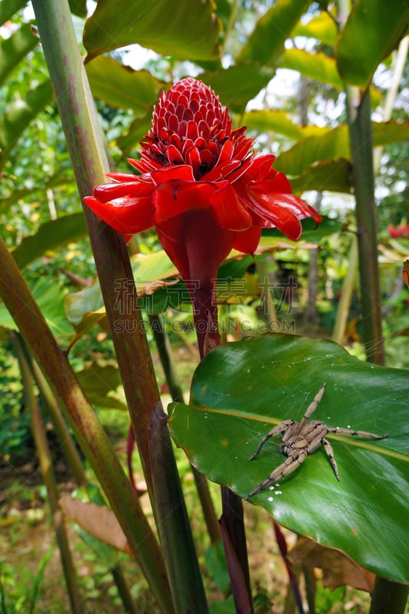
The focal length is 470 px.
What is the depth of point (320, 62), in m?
0.688
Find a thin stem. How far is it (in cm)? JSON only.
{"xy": [227, 496], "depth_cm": 26.9}
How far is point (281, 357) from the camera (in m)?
0.291
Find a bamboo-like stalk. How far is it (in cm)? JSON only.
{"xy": [367, 222], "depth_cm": 51.0}
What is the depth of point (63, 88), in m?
0.271
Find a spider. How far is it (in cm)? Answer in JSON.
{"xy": [304, 442], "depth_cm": 24.5}
